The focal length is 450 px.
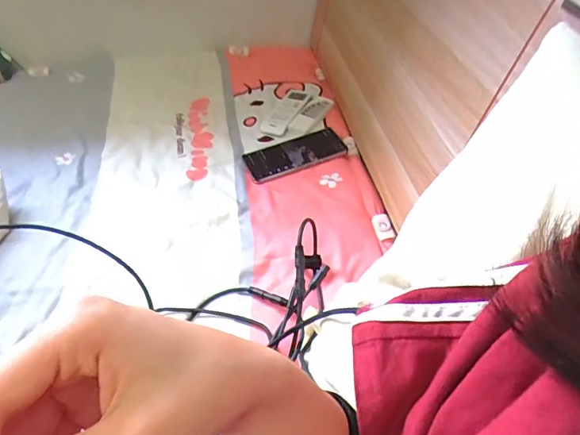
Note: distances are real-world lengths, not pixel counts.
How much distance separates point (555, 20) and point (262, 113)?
525 mm

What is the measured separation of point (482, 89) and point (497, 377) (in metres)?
0.35

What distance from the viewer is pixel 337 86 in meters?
0.85

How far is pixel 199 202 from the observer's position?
0.69 m

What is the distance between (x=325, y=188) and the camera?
691 millimetres

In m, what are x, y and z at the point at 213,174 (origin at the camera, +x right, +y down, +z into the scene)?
(-0.126, -0.071, 0.741)

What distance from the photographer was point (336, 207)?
65.4 cm

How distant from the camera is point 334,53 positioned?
88.4cm

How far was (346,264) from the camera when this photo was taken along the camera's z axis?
57.4cm

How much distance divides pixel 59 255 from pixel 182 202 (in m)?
0.19

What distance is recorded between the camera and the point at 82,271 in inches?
22.94

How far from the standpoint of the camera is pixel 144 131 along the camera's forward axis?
2.725 ft

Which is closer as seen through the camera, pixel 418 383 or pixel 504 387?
pixel 504 387

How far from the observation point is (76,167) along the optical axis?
0.75m

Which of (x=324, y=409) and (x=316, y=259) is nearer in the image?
(x=324, y=409)

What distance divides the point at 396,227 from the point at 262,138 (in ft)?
1.00

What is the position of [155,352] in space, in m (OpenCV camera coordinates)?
(-0.048, 0.048, 0.161)

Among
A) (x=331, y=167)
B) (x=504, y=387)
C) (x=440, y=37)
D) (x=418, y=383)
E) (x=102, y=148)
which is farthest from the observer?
(x=102, y=148)

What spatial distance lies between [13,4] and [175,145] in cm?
71.3

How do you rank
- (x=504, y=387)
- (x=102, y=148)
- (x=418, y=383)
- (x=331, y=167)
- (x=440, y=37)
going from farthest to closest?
(x=102, y=148)
(x=331, y=167)
(x=440, y=37)
(x=418, y=383)
(x=504, y=387)

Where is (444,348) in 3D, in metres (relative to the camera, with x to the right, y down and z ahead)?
(0.094, 0.080, 0.275)

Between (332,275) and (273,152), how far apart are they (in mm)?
273
